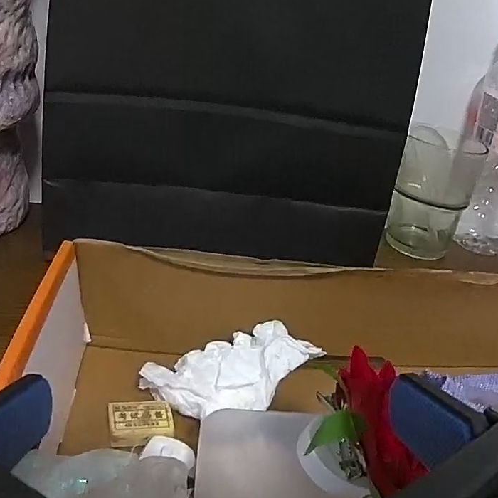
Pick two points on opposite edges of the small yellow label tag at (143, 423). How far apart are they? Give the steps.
True size ~ 3.2 cm
Endpoints: (107, 426), (174, 421)
Apparent size = sqrt((174 - 107)**2 + (426 - 421)**2) = 67 px
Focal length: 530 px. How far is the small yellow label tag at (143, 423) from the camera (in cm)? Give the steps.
Depth = focal length * true size / apparent size = 530 * 3.2 / 67 = 25.3 cm
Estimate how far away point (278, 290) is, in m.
0.29
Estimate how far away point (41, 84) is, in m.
0.40
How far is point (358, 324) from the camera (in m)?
0.30
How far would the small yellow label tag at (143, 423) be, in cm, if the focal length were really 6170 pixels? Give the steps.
Depth = focal length * true size / apparent size = 6170 * 3.2 / 67 = 294.7 cm
